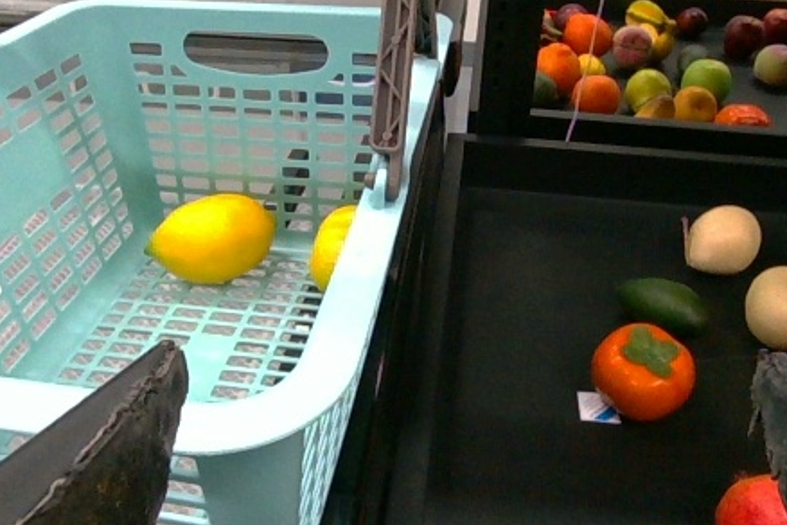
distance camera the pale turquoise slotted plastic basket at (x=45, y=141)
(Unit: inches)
18.3 in
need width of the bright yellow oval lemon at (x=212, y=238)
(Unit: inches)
2.6 in
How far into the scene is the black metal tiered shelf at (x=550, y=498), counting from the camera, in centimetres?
56.7 cm
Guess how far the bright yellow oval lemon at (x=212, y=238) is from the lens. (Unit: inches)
19.5 in
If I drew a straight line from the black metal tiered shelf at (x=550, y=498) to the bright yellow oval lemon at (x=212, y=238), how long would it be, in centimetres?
33.2 cm
